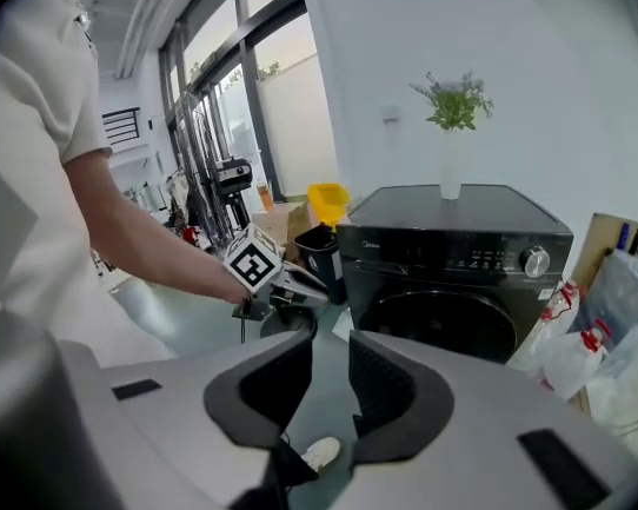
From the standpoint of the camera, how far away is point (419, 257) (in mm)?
374

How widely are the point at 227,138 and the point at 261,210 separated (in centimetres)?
116.7

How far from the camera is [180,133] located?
2262 millimetres

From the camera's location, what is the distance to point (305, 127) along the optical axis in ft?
4.424

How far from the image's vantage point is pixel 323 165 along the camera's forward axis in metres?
1.452

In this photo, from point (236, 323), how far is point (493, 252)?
1666 mm

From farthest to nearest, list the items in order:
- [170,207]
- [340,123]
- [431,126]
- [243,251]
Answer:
[170,207] → [340,123] → [431,126] → [243,251]

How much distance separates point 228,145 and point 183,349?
225.4 cm

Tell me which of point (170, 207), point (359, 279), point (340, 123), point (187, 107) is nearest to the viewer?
point (359, 279)

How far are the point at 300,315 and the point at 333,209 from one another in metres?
0.821

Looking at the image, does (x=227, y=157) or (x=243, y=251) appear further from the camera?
(x=227, y=157)

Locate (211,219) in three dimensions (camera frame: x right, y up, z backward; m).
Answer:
(-1.758, 0.559, -2.665)

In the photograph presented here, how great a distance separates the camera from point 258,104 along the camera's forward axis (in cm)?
143.6

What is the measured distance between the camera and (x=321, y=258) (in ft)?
3.746

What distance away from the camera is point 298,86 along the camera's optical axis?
1.172 m

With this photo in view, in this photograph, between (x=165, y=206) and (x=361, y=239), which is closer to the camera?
(x=361, y=239)

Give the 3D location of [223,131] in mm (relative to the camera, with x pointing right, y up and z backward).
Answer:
(-1224, 1526, -1826)

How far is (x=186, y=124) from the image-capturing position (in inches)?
77.46

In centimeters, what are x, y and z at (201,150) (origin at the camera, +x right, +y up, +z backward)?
(-177.5, 153.9, -218.9)

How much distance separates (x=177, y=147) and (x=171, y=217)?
4.208 feet

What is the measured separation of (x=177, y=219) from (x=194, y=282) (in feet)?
11.324

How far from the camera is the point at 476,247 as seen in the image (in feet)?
0.950

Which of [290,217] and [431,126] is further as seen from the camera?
[290,217]
